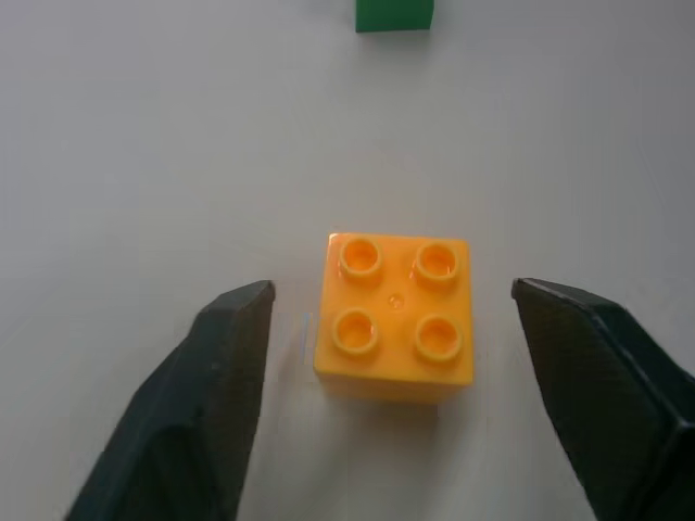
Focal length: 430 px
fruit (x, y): not visible
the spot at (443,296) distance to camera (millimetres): 92
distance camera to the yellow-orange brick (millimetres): 89
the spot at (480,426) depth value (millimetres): 102
